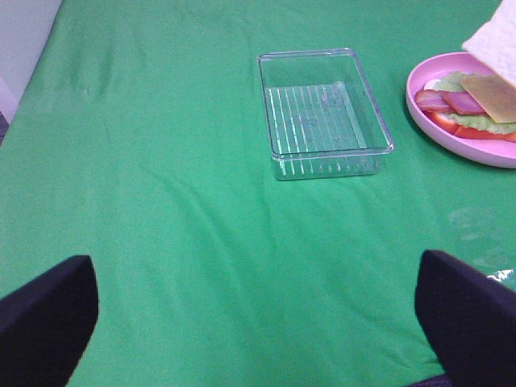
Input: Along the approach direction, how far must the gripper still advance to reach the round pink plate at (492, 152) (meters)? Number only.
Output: 0.322
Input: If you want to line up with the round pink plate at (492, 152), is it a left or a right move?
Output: right
